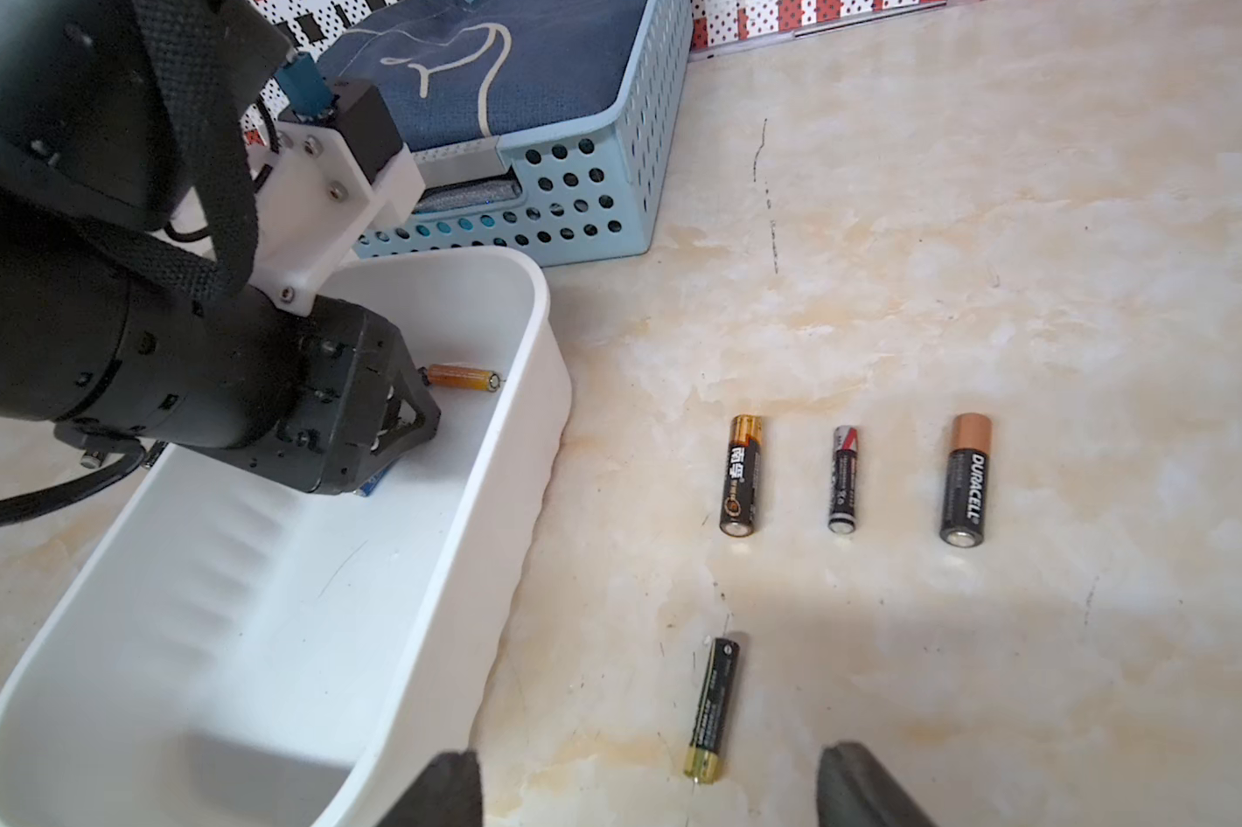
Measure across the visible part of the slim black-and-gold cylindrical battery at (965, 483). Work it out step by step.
Actual size ≈ 5.2 cm
Opposite edges: (960, 546), (971, 412)
Apparent size = sqrt((971 - 960)^2 + (546 - 412)^2) = 134 px
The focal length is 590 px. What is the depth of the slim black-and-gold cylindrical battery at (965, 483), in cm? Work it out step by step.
Depth = focal length * actual size / apparent size = 590 * 5.2 / 134 = 22.9 cm
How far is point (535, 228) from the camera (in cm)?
34.4
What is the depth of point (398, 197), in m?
0.252
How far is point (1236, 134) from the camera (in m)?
0.294
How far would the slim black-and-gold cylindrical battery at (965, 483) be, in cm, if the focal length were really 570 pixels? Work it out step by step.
Depth = focal length * actual size / apparent size = 570 * 5.2 / 134 = 22.1 cm
